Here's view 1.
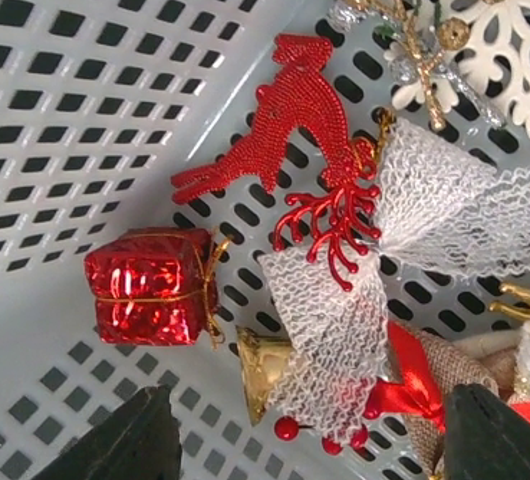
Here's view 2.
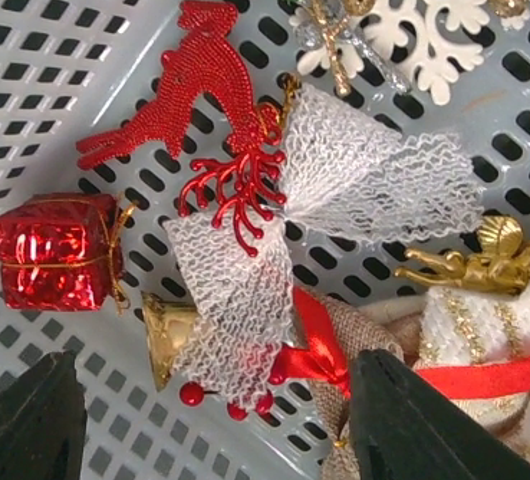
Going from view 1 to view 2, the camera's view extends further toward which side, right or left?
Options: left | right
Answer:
right
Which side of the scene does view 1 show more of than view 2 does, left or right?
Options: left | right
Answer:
left
